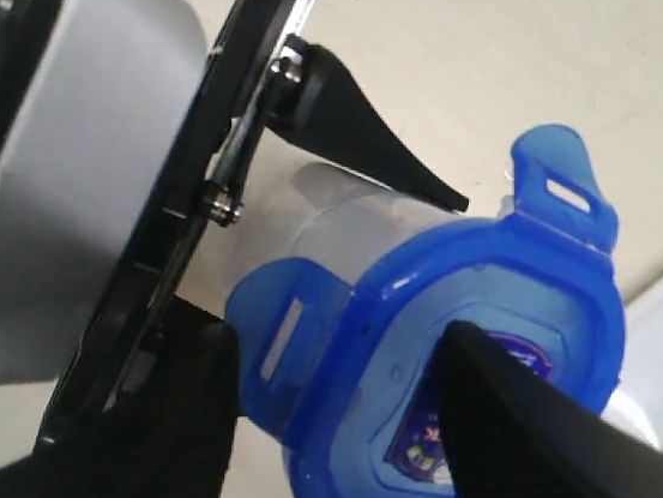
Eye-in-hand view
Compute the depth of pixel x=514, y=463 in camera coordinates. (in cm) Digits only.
8.0

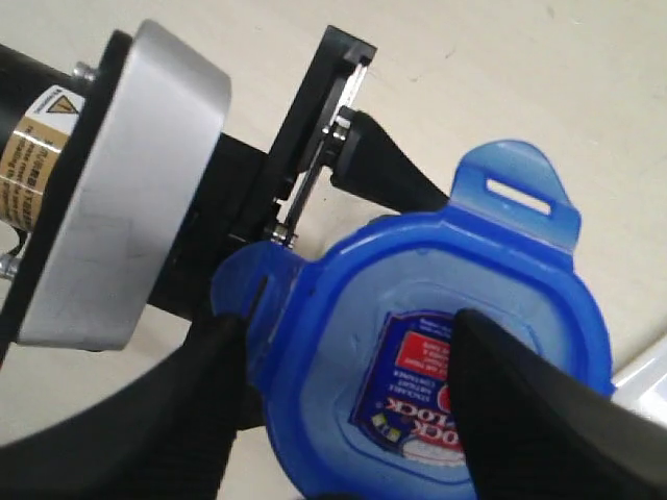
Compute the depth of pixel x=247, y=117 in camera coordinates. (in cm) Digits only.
33.1

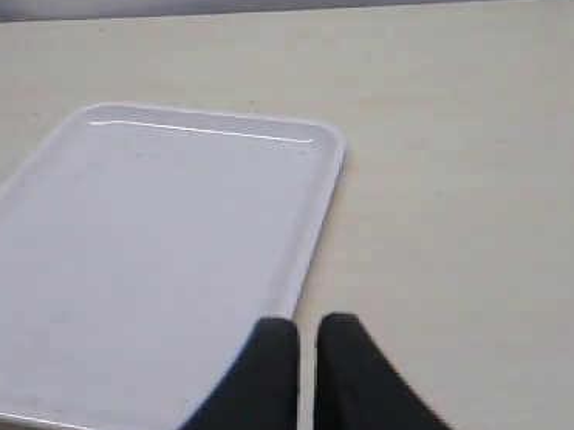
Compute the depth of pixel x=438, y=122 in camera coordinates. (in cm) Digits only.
52.6

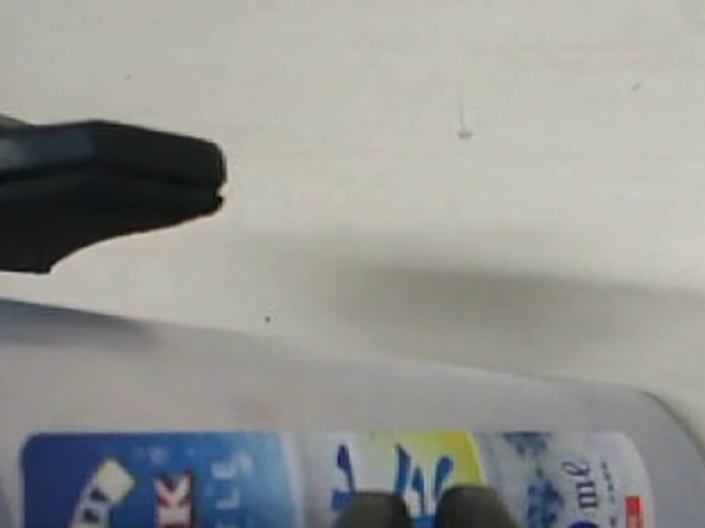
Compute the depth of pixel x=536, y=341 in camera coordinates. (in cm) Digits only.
21.7

